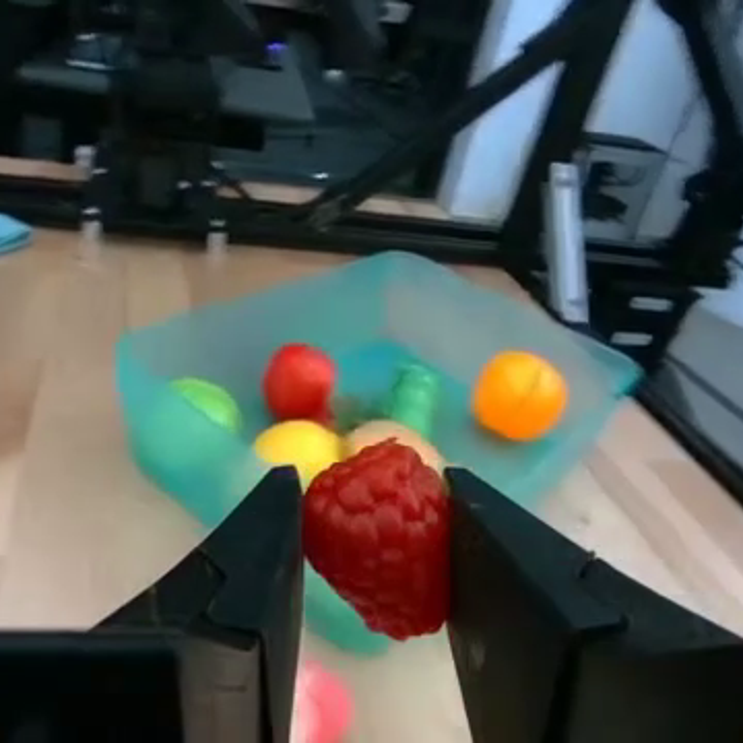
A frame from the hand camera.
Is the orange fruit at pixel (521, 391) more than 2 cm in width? Yep
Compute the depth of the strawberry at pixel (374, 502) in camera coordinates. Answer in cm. Depth: 9.3 cm.
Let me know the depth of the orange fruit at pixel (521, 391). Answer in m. Estimated at 0.398 m.
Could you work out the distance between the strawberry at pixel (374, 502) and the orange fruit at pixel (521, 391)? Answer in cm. My estimate is 32.9 cm.
